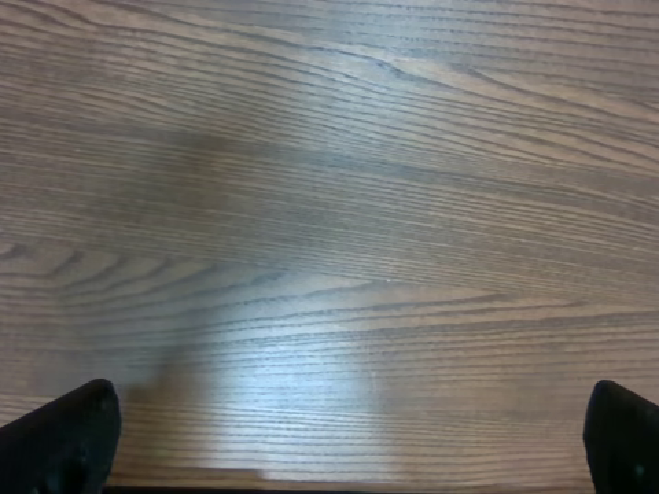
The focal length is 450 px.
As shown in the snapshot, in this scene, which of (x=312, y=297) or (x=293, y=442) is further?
(x=293, y=442)

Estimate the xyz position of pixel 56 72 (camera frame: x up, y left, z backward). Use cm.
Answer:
(11.1, 17.2, -28.5)

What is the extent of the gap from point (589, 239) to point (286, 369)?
26.8 centimetres

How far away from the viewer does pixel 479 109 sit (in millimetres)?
316

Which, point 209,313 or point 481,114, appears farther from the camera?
point 209,313

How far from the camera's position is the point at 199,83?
29.5 cm

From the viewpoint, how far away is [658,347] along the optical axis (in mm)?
392

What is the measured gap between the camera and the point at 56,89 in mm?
289

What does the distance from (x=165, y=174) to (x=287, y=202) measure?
0.280 feet

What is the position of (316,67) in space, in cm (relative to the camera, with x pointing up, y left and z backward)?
(12.0, 0.9, -29.9)

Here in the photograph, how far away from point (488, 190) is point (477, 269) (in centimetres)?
6.4

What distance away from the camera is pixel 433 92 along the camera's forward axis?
0.310 meters

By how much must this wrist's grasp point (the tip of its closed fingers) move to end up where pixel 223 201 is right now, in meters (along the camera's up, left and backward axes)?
(0.067, 0.077, -0.223)

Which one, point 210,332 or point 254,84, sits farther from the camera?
point 210,332

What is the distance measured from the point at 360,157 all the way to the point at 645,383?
345 mm

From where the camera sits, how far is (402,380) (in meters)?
0.375

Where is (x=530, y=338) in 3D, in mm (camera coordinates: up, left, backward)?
(-78, -173, -375)

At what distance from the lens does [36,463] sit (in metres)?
0.075

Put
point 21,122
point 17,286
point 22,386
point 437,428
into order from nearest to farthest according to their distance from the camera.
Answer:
point 21,122 < point 17,286 < point 22,386 < point 437,428

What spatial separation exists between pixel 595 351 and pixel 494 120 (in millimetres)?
230

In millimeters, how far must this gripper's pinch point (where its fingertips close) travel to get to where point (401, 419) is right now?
320

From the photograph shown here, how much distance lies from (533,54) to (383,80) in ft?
0.357

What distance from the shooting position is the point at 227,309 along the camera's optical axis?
34.2 cm

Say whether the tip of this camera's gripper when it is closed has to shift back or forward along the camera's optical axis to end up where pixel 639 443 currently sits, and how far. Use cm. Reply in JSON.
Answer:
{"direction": "back", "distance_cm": 2.4}

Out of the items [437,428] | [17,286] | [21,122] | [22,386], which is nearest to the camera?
[21,122]

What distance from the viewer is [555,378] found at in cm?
39.0

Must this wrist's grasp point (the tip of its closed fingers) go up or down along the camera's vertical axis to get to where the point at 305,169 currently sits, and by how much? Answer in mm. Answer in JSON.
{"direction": "up", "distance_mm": 89}
